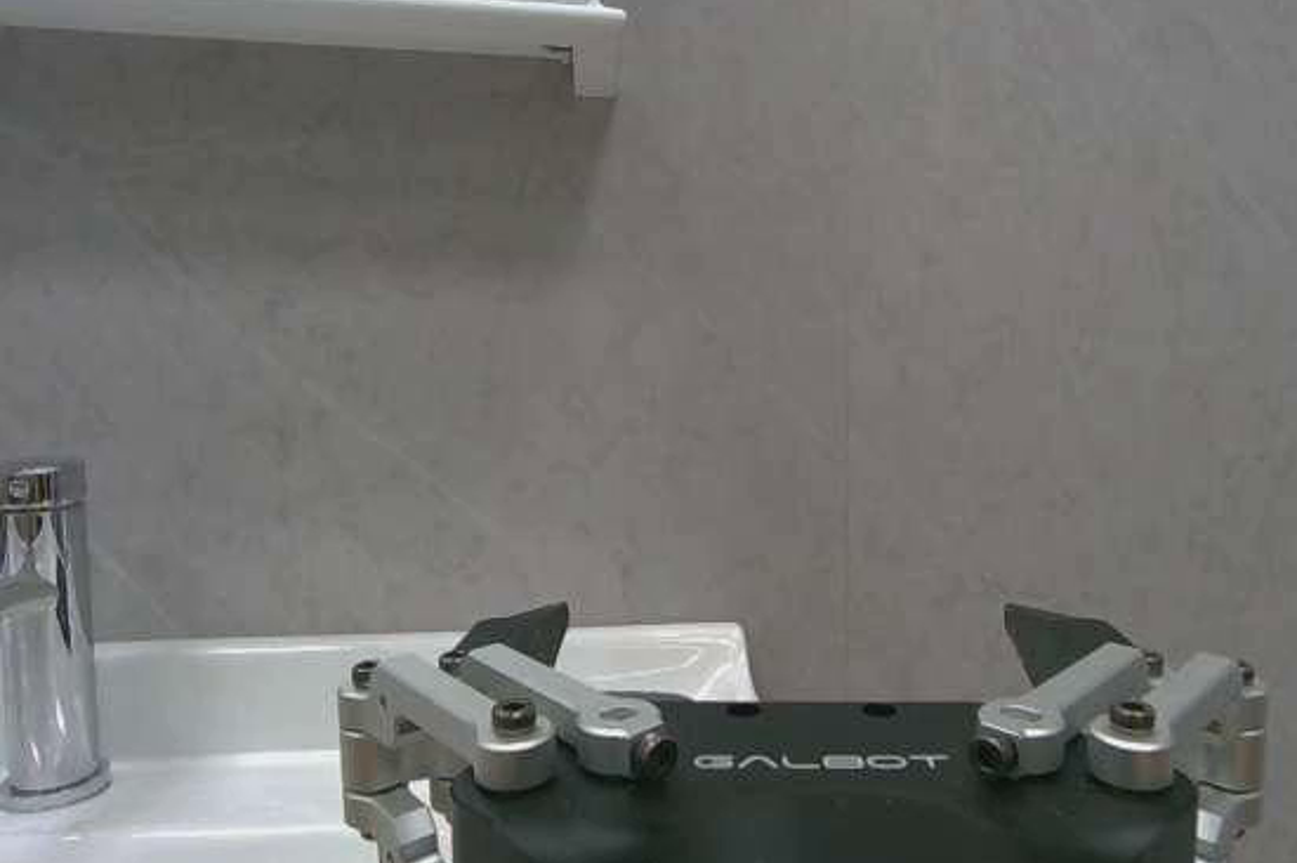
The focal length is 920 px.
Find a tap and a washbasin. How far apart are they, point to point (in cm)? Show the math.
Tap: at (55, 767), depth ≈ 51.2 cm
Washbasin: at (218, 857), depth ≈ 48.5 cm
Gap in the image plane ≈ 11.3 cm
Depth gap = 51.2 - 48.5 = 2.7 cm
Total distance = √(gap in the image plane² + depth gap²) = √(11.3² + 2.7²) = 11.6 cm
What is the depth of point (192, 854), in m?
0.484
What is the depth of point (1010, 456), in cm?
69.2
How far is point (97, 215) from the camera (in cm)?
58.1
